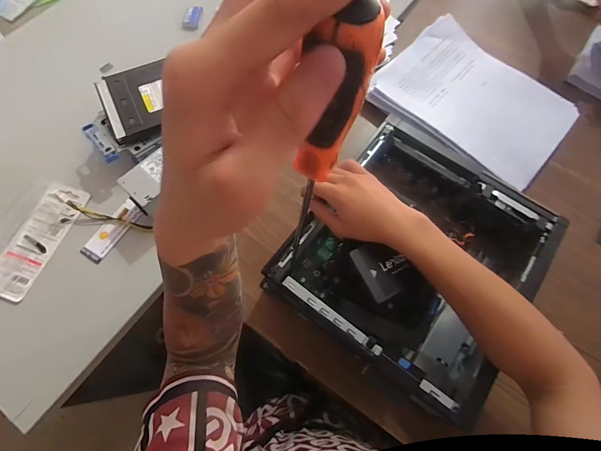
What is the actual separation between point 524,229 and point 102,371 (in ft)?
2.209

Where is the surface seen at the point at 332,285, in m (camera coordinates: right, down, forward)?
(0.042, 0.078, 0.438)

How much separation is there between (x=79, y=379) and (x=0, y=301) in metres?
0.159

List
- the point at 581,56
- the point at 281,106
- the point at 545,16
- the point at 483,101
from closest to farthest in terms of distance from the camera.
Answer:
the point at 281,106, the point at 483,101, the point at 581,56, the point at 545,16

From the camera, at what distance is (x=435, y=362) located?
0.481 meters

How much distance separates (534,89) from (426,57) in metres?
0.212

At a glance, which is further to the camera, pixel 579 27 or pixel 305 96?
pixel 579 27

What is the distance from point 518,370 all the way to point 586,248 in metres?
0.339

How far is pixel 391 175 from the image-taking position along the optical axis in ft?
1.908

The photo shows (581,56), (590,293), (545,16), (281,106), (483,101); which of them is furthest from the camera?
(545,16)

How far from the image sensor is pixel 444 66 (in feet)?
2.044

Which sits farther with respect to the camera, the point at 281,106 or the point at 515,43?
the point at 515,43

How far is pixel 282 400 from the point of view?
0.583 m

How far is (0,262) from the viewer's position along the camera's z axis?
49.0 cm

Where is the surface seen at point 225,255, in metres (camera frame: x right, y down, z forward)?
(-0.051, 0.020, 0.226)

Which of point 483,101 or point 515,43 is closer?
point 483,101

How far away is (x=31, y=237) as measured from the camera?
0.509 m

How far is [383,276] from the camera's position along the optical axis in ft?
1.328

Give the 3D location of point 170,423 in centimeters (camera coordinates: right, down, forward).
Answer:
(-10.6, 16.2, 27.3)

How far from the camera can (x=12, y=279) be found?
1.588 feet

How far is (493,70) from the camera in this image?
2.045ft

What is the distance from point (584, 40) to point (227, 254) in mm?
958

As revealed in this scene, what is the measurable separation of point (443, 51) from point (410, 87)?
0.109 metres
